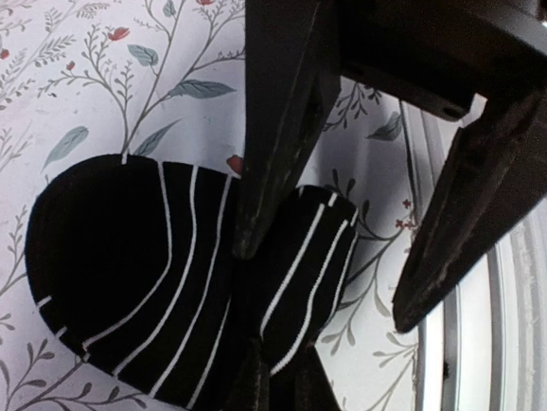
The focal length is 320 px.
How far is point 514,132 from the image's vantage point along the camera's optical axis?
0.060 metres

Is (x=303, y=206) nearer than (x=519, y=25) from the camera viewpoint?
No

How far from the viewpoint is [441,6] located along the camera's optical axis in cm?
5.4

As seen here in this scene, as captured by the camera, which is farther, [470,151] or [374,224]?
[374,224]

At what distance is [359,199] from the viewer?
0.429ft

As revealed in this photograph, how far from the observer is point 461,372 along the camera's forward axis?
0.109m

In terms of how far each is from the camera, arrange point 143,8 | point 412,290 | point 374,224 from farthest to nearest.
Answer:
point 143,8 → point 374,224 → point 412,290

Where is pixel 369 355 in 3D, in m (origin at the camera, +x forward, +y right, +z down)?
(0.108, 0.035, 0.056)

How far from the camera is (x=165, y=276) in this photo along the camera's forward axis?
10.4 centimetres

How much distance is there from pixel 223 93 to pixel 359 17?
80 mm

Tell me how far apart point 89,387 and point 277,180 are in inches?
3.85

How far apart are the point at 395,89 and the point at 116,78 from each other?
12.6 centimetres

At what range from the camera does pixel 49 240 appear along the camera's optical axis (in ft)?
0.310

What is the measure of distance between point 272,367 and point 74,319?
0.067 m

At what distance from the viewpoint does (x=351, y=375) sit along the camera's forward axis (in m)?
0.105

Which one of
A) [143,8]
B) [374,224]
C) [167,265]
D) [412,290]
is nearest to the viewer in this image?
[412,290]

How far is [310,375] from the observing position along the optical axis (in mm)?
73

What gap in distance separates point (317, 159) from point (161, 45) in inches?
3.96

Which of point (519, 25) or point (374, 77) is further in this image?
point (374, 77)

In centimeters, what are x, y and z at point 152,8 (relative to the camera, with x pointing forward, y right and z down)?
(15.8, -7.3, -11.6)

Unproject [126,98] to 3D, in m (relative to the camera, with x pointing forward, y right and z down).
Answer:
(0.132, -0.068, -0.048)

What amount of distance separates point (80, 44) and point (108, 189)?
0.102m

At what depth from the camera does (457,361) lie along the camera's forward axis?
4.38 inches
